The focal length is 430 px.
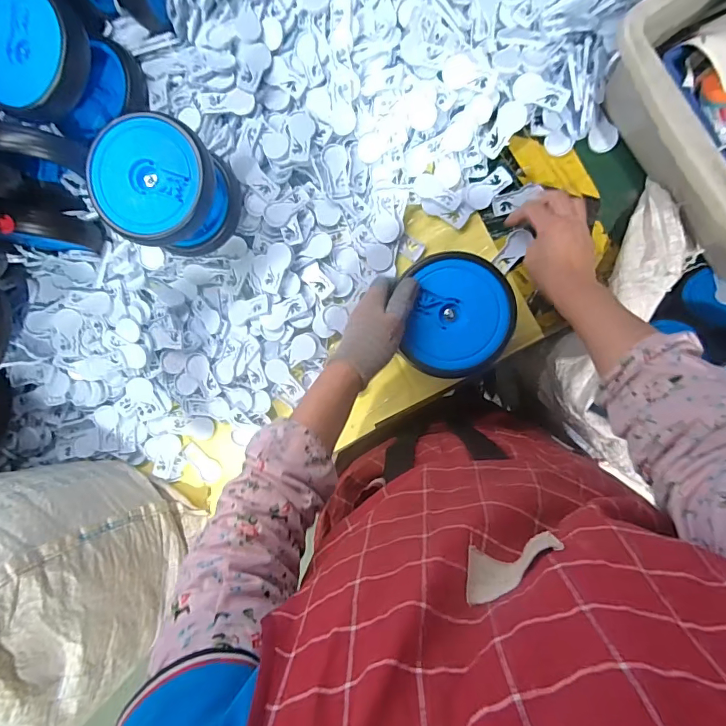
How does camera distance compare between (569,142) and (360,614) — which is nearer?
(360,614)

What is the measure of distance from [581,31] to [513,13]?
0.085 m

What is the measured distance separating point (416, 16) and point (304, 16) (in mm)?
139

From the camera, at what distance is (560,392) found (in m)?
0.575

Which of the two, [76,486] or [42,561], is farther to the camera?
[76,486]

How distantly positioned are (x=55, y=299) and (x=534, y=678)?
2.180 ft

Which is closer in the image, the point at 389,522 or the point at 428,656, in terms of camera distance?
the point at 428,656

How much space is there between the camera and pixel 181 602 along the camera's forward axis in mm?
306

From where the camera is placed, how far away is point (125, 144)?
1.437 ft

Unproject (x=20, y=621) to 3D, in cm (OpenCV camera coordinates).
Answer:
(-32.1, 24.1, 38.6)

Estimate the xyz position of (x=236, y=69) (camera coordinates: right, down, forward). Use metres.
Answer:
(-0.160, -0.370, 0.535)

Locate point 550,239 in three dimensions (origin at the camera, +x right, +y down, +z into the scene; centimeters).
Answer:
(20.2, -13.4, 47.3)

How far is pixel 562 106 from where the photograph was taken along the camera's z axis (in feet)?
1.698

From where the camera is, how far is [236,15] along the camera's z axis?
535mm

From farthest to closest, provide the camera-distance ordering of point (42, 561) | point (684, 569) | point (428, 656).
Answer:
point (42, 561), point (684, 569), point (428, 656)

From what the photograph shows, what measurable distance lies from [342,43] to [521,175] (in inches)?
10.90

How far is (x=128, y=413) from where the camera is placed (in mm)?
597

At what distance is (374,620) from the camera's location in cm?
22.6

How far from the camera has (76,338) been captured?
57.5 centimetres

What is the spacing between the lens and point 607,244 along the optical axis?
55.5 centimetres

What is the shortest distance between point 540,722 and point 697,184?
501 mm

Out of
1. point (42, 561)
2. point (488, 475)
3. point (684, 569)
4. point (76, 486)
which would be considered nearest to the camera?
point (684, 569)

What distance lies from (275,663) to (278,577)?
0.369 feet
